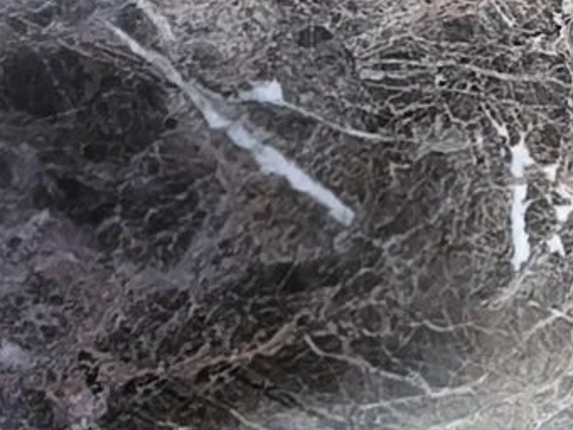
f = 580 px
1. How far is pixel x=361, y=395 from me, looking through this camera? (in cm) Round it.
About 15 centimeters
2. what depth is pixel x=181, y=51 at
(in cm) Round it.
About 15 centimeters
3. distance from camera to pixel x=139, y=299? (in cm) Round it.
About 15 centimeters
4. Depth estimate for pixel x=27, y=334, please. (in cm) Round it.
About 14 centimeters
